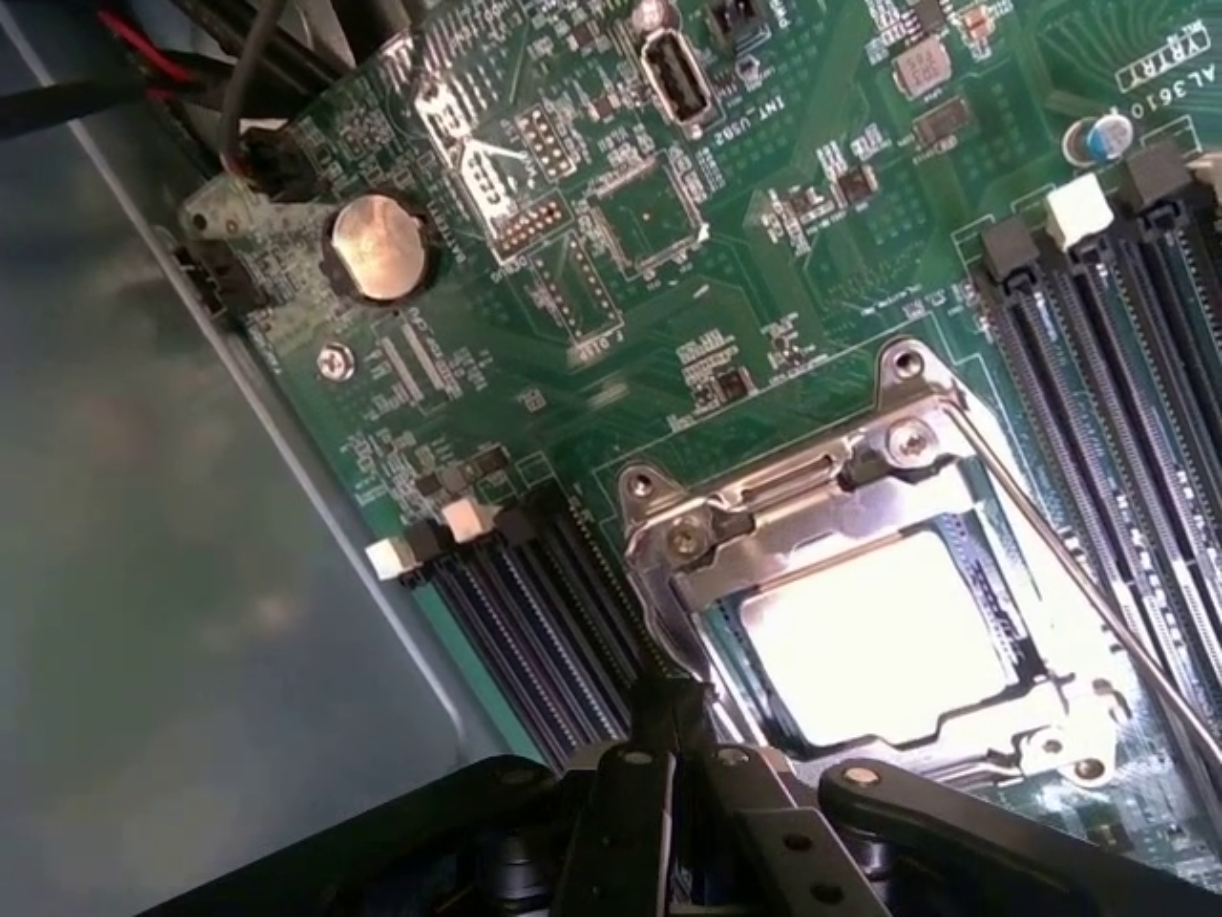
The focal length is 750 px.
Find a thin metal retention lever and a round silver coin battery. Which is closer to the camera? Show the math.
Thin metal retention lever: at (1081, 574), depth ≈ 11.8 cm
Round silver coin battery: at (380, 249), depth ≈ 14.6 cm
Depths: 11.8 < 14.6
Closer to the camera: thin metal retention lever
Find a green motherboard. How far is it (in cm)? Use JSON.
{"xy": [764, 289], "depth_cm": 13.8}
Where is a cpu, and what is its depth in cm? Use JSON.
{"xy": [875, 639], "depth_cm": 14.8}
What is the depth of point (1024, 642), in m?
0.145
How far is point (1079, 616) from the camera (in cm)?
14.3
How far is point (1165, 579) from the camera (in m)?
0.137
